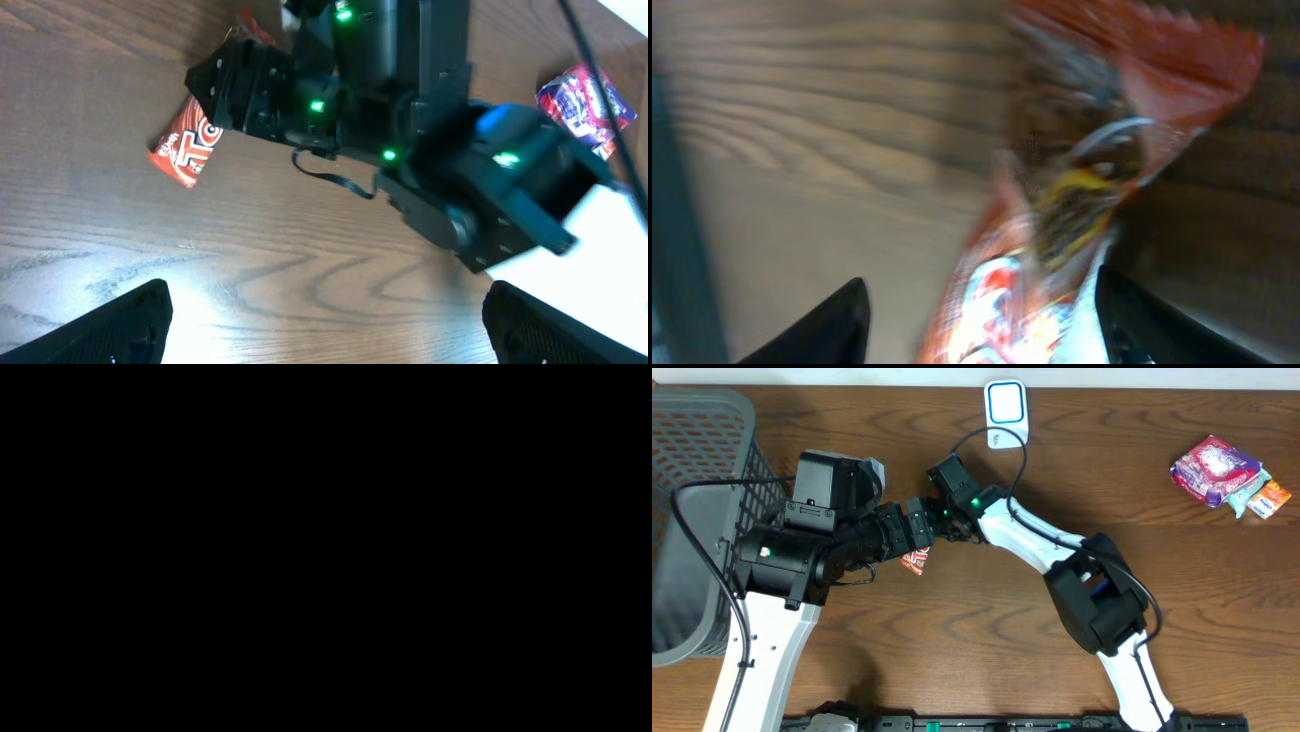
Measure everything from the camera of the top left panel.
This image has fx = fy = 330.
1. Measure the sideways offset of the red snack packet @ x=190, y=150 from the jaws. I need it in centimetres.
Approximately 12.7 cm to the left.
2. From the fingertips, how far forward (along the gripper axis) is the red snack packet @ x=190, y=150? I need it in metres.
About 0.215 m.
